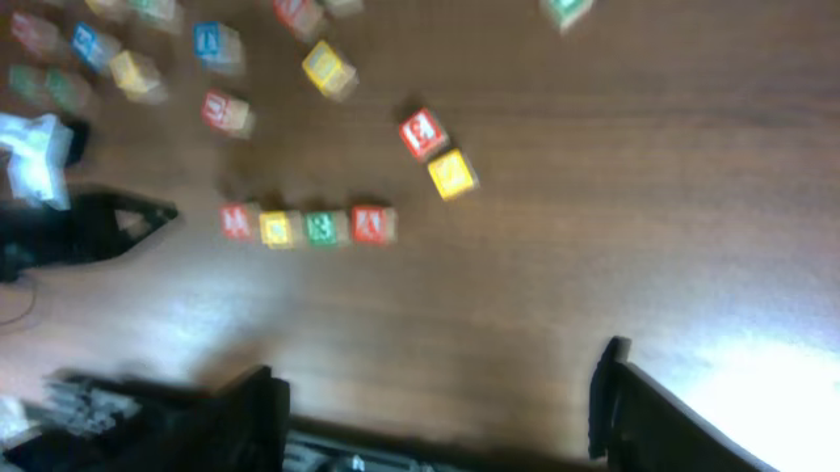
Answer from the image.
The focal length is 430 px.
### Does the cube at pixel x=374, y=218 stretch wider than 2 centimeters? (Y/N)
Y

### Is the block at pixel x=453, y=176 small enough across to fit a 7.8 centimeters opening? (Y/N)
Y

